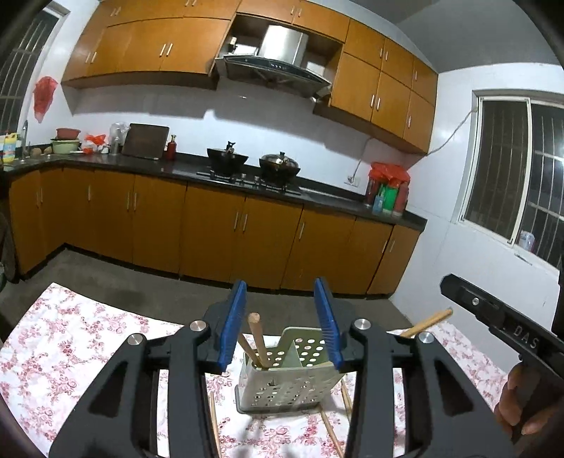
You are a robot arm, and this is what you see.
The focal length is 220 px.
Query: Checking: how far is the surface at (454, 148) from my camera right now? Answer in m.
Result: Roughly 1.37 m
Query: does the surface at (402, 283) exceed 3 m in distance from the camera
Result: No
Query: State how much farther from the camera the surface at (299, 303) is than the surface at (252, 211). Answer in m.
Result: Roughly 0.26 m
